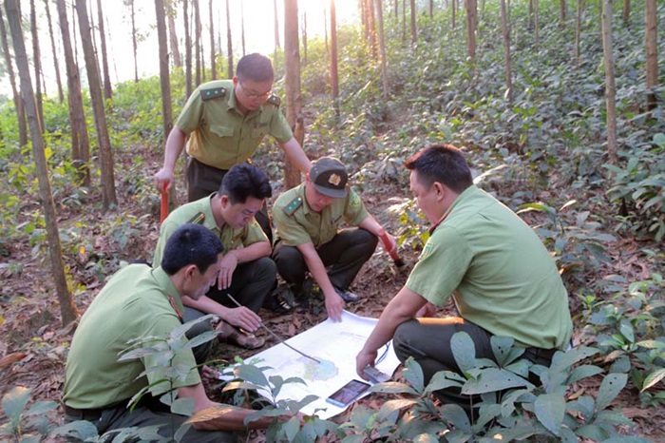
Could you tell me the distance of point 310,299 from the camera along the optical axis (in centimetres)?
372

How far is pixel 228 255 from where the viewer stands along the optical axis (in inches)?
127

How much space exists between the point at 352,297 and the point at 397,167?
8.45 feet

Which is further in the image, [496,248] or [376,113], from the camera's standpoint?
[376,113]

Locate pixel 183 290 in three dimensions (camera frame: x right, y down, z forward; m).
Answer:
(-0.66, 0.30, 2.21)

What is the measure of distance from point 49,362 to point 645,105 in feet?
18.5

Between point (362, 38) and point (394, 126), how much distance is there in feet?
24.4

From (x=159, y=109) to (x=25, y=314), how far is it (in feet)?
30.6

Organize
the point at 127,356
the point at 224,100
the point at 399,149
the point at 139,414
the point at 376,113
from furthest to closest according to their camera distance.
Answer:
the point at 376,113 > the point at 399,149 > the point at 224,100 > the point at 139,414 > the point at 127,356

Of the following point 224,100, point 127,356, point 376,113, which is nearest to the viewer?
point 127,356

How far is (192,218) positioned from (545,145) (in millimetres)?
3787

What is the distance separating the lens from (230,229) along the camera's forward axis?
3.22 m

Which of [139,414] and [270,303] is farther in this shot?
[270,303]

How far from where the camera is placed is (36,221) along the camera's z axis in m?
5.34

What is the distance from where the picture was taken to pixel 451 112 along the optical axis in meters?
7.64

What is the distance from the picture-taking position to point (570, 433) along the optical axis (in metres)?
1.55

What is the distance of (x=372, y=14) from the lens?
13578 mm

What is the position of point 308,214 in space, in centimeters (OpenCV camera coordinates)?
(-17, -5, 355)

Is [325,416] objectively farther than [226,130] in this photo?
No

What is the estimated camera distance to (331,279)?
381cm

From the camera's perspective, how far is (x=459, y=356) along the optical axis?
1867 millimetres

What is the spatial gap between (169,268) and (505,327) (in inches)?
57.8

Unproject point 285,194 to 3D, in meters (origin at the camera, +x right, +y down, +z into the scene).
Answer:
(-0.34, -0.20, 3.63)
